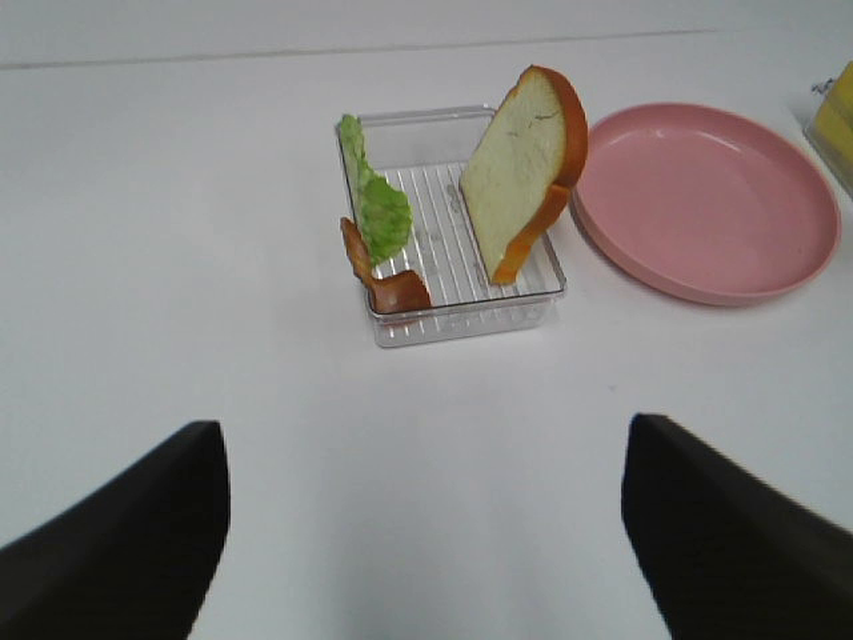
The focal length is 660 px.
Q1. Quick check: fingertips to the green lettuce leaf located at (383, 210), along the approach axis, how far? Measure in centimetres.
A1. About 40.3 cm.

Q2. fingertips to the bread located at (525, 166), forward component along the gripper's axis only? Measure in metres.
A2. About 0.340 m.

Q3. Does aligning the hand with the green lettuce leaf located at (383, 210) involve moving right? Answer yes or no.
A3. No.

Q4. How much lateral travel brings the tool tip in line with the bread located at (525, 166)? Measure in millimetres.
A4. Right by 73 mm.

